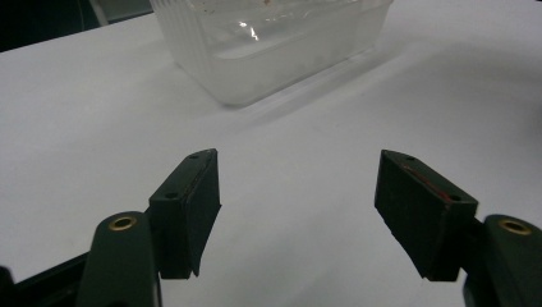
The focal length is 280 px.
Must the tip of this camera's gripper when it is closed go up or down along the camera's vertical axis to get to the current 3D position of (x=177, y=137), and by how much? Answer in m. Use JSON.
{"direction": "up", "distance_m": 0.021}

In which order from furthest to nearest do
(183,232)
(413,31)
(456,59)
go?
(413,31)
(456,59)
(183,232)

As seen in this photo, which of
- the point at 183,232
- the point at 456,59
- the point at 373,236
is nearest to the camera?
the point at 183,232

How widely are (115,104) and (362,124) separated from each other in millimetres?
231

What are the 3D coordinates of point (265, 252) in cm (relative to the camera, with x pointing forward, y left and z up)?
(16.6, 0.4, -5.9)

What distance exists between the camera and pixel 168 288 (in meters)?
0.153

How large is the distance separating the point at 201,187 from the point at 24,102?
296 millimetres

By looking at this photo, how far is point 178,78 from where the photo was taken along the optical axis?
29.2 centimetres

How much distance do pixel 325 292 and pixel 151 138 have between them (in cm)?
17.7

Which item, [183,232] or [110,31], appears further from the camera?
[110,31]

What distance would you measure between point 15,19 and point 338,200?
167.5 centimetres

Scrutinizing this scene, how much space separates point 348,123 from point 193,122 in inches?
5.35

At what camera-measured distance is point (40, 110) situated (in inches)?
10.26

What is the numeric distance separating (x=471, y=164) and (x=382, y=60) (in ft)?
0.507

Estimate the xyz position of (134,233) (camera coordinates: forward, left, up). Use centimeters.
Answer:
(6.3, 3.1, -1.8)

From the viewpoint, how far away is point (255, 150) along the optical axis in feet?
0.727

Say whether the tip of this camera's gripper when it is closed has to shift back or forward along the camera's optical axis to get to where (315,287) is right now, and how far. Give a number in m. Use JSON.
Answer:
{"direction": "forward", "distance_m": 0.039}

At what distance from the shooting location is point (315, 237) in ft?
0.564

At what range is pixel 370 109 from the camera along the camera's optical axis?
10.00 inches

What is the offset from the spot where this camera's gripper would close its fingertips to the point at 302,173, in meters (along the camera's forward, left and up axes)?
(0.092, -0.013, -0.007)

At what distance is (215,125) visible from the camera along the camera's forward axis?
242 mm

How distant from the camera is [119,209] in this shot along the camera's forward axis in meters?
0.188

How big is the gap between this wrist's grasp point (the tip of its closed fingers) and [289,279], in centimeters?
7.5

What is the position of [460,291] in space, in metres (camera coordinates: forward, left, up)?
(0.148, -0.102, -0.074)

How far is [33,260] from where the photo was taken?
165 millimetres

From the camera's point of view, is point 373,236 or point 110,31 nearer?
point 373,236
